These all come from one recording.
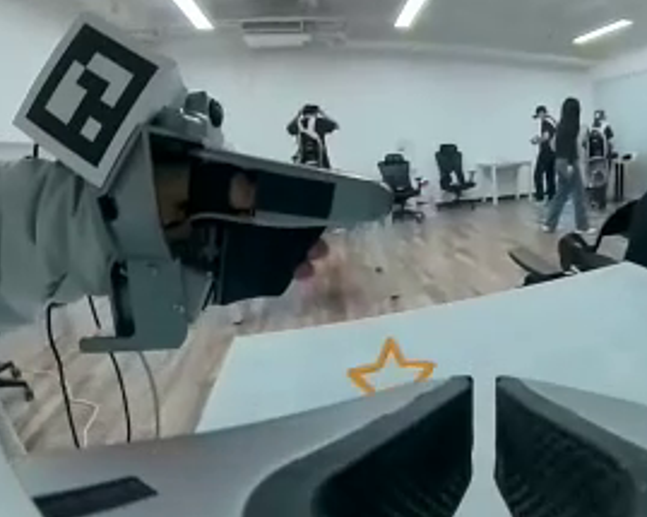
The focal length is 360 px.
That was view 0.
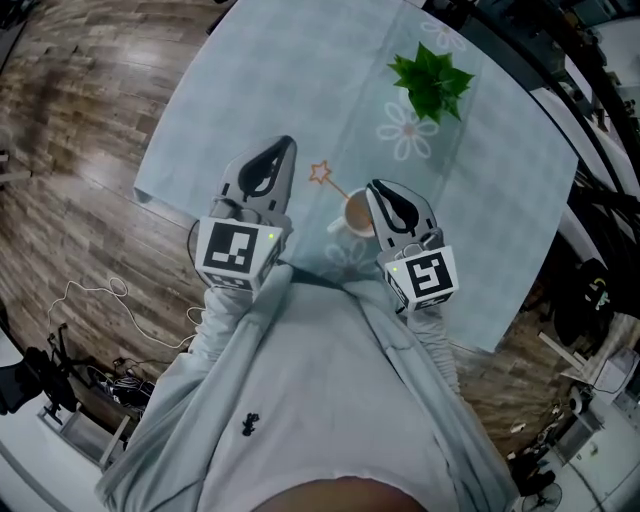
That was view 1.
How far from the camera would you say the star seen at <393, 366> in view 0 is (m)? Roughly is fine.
I'd estimate 0.5 metres.
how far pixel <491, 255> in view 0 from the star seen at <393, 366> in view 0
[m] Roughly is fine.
Somewhere around 3.1 metres.
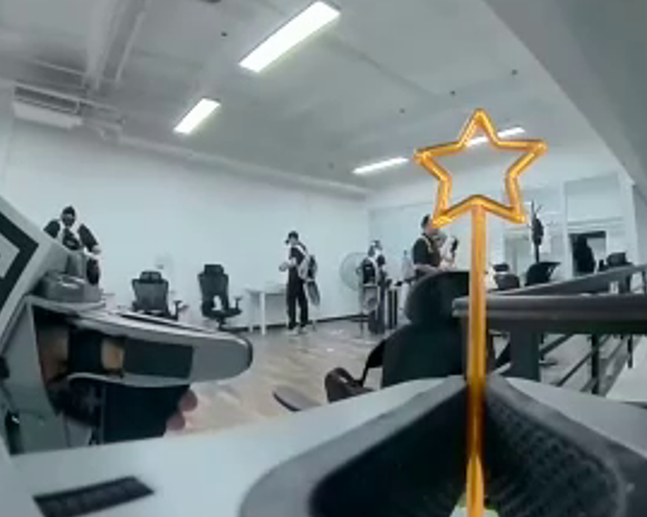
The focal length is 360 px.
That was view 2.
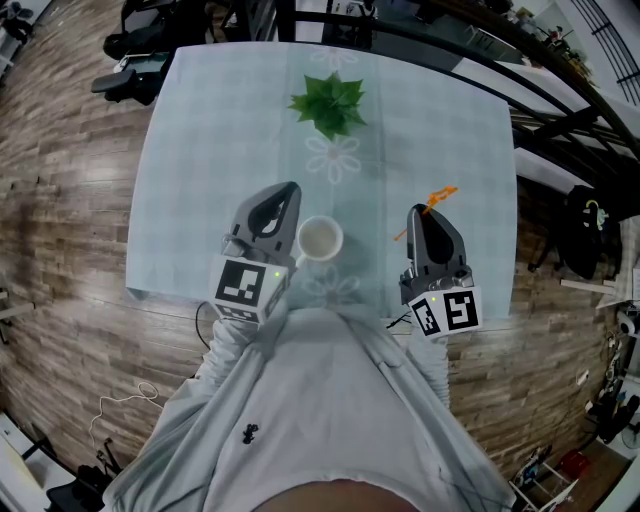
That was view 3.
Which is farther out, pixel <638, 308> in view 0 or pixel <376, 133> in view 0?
Pixel <376, 133> in view 0, I'd say.
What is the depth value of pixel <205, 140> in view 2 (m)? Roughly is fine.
The depth is 5.9 metres.
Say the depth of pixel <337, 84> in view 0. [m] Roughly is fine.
5.5 metres.
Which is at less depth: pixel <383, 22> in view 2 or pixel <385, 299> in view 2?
The nearer one is pixel <383, 22> in view 2.
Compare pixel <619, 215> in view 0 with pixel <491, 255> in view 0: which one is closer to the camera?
The nearer one is pixel <619, 215> in view 0.
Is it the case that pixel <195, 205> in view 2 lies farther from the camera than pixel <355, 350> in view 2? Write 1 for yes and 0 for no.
1
